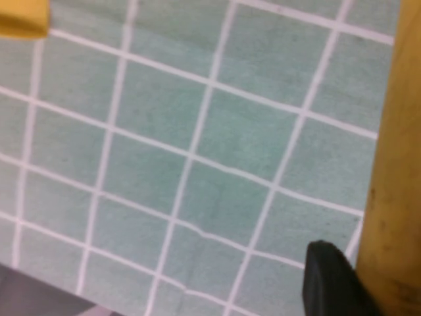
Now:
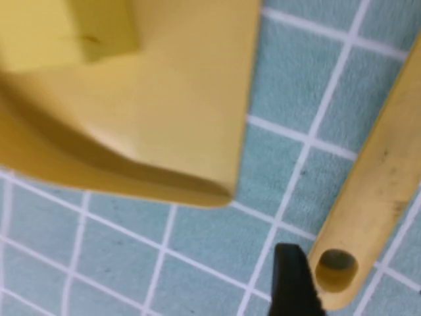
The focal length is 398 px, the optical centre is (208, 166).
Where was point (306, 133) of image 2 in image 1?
out of view
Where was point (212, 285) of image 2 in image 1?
[80, 131]
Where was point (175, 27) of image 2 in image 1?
out of view
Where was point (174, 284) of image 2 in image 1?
[48, 136]
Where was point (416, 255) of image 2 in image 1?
[233, 68]
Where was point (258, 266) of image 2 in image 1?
[114, 104]
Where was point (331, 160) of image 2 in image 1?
out of view
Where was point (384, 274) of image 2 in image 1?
[212, 91]
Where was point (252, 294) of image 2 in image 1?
[113, 133]
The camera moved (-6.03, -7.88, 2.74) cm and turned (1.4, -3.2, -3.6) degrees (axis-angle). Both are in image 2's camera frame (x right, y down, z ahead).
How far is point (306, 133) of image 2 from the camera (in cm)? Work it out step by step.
Same point in image 1: out of view, so can't triangulate
Estimated depth ≈ 16.6 cm
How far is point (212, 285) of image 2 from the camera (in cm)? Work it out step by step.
Same point in image 1: (80, 131)
Lens distortion: small
With the camera's turn undone = (80, 131) rotated by (-1.4, 3.2, 3.6) degrees = (106, 134)
Parallax in y = 134 - 285 = -151 px
Pixels from centre = 134 - 166 = -32 px
Depth = (focal length × move down - pixels from centre × move ahead) / parallax = (398 × (-7.88) - (-32) × 2.74) / (-151) = (-3136.24 - (-87.68)) / (-151) = -3048.56 / (-151) = 20.2 cm
